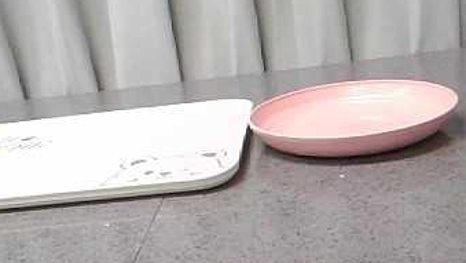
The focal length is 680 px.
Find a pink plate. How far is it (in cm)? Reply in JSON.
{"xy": [367, 116], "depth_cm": 69.5}
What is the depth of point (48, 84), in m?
1.071
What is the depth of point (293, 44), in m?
1.020
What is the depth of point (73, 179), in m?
0.642
